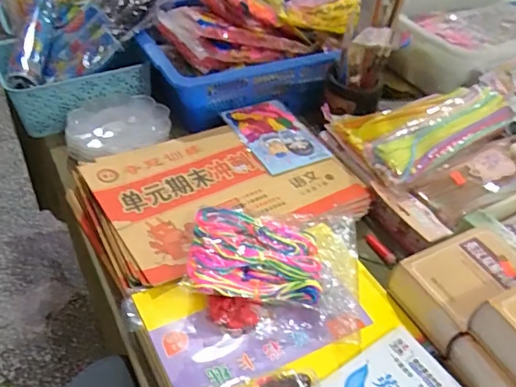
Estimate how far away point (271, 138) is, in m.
0.819
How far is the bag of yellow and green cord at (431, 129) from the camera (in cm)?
80.4
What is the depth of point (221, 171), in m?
0.718
